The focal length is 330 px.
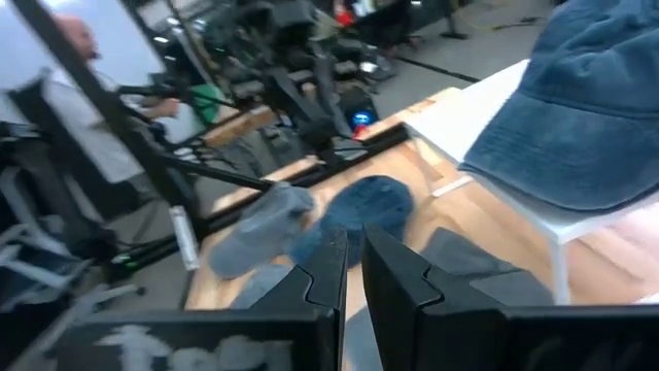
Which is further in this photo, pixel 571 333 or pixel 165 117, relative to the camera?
pixel 165 117

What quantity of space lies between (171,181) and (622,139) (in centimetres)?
76.8

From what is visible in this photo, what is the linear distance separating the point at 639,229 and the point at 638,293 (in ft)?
0.303

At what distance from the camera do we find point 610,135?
0.711ft

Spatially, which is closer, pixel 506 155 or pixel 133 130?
pixel 506 155

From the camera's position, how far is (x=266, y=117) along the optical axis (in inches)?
72.64

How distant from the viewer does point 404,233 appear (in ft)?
1.683

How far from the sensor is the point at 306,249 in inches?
21.78

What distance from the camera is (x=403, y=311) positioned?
2.71 inches

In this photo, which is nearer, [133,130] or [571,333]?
[571,333]

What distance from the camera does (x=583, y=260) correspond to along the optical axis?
0.386 m

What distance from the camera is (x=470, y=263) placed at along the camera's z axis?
0.410m

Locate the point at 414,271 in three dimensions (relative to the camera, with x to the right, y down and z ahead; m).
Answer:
(0.019, 0.019, 0.072)

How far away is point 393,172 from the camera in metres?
0.714

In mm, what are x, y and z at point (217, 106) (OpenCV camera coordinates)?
(-743, -519, 2252)

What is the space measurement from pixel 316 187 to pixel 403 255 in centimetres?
72.9

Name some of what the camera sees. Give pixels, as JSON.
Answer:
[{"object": "person", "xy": [71, 93]}]

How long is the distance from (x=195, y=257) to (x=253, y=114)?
4.008ft
